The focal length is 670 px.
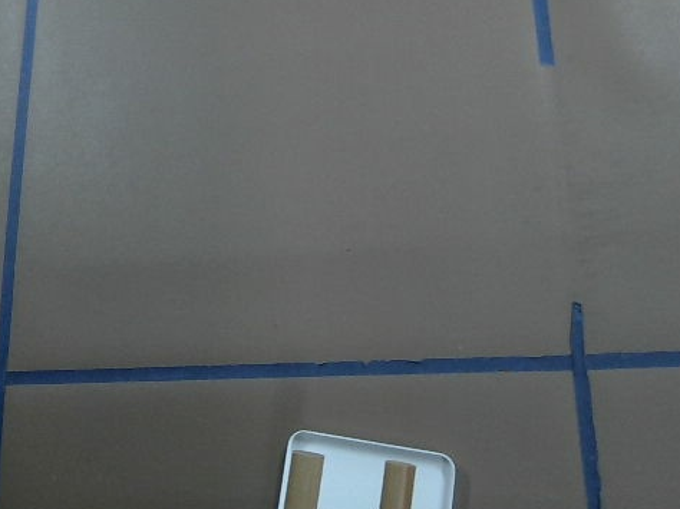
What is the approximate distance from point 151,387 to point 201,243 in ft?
0.353

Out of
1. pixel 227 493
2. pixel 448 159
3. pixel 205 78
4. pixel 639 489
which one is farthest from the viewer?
pixel 205 78

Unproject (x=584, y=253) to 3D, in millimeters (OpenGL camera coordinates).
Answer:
(157, 1, -438)

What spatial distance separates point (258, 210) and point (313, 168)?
49 millimetres

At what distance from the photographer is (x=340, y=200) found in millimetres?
470

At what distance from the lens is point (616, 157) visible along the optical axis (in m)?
0.450

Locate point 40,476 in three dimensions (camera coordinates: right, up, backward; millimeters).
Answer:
(-208, -155, -452)

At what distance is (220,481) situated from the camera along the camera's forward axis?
0.434 meters

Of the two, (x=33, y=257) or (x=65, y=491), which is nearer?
(x=65, y=491)

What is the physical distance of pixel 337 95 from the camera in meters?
0.490

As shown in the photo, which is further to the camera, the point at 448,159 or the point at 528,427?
the point at 448,159

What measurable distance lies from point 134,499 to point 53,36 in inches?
14.55

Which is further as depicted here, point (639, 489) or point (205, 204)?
point (205, 204)

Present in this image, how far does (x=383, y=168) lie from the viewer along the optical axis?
0.471m

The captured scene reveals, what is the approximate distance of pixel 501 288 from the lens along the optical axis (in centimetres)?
44.0

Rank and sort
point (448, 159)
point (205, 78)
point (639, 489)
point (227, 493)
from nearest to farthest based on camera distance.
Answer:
point (639, 489), point (227, 493), point (448, 159), point (205, 78)

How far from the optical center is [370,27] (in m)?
0.499

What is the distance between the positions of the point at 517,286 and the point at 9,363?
36.3cm

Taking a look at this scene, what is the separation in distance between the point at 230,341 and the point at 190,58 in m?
0.224

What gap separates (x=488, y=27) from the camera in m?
0.486

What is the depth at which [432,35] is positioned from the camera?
1.610ft

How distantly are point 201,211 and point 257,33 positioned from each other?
145 millimetres

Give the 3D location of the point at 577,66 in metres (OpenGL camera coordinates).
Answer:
(0.163, 0.129, -0.469)
